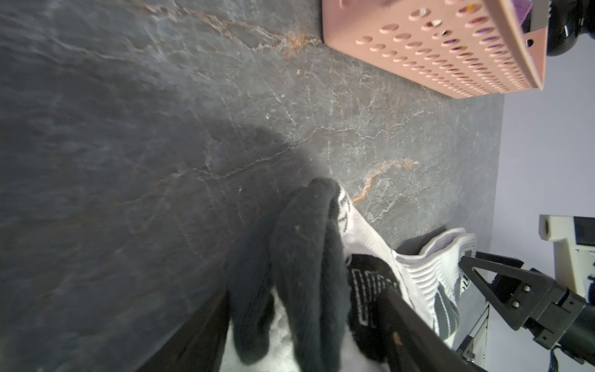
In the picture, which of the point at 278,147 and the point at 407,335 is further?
the point at 278,147

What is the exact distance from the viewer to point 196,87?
0.299 ft

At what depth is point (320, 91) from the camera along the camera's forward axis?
137 mm

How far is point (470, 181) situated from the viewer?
386mm

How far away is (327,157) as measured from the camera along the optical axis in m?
0.145

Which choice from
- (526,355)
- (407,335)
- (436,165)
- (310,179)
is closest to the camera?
(407,335)

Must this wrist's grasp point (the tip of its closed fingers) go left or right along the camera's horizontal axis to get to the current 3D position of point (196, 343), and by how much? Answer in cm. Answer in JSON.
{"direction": "left", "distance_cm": 3.6}

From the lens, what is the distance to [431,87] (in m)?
0.227

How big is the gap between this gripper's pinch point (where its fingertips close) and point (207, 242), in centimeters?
5.0

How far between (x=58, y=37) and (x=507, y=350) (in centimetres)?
96.4

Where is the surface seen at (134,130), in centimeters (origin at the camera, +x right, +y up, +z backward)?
(-6.3, 1.9, -7.9)

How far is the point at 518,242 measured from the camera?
54.7 centimetres

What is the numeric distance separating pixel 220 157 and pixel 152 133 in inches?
1.09

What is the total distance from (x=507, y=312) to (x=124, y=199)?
0.349 m

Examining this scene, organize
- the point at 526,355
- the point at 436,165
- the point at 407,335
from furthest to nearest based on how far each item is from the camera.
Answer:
1. the point at 526,355
2. the point at 436,165
3. the point at 407,335

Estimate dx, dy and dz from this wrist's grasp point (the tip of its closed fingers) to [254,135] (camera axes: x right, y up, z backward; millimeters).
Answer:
(-24, 74, -14)

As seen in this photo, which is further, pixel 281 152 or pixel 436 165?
pixel 436 165

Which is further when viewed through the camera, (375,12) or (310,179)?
(310,179)

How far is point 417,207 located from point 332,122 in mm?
162

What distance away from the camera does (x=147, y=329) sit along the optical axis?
85 millimetres

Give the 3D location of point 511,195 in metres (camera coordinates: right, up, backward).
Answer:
(0.563, -0.030, -0.555)

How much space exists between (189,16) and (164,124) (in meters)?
0.044

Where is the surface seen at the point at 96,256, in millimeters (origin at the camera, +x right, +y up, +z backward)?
(-73, -24, -74)

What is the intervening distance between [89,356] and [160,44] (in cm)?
11.1

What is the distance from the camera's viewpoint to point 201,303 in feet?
0.322

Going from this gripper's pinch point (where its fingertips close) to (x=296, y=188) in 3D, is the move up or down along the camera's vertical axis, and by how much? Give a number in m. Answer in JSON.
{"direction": "up", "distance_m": 0.047}

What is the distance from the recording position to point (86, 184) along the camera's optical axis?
0.072m
